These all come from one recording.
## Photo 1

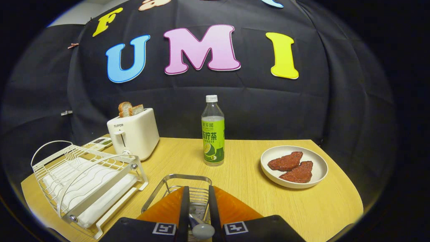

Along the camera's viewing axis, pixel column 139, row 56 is 54.9 centimetres out.
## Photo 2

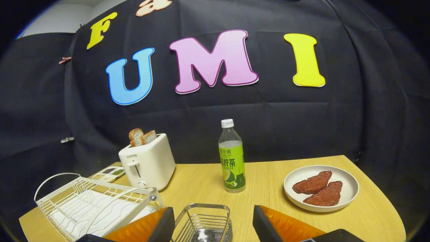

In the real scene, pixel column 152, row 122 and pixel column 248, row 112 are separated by 42.7 centimetres, point to point.
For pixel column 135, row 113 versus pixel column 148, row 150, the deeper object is pixel column 135, row 113.
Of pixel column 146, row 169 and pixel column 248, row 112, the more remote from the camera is pixel column 248, row 112.
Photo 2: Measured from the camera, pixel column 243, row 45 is 59.8 centimetres away.
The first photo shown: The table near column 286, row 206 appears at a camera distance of 18.9 centimetres.
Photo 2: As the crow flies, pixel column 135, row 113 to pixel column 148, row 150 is 39.2 centimetres.
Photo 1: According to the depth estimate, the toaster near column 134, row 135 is 34.3 centimetres from the camera.
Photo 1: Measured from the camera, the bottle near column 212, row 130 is 33.2 centimetres away.
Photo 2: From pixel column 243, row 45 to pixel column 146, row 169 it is 63.4 centimetres.
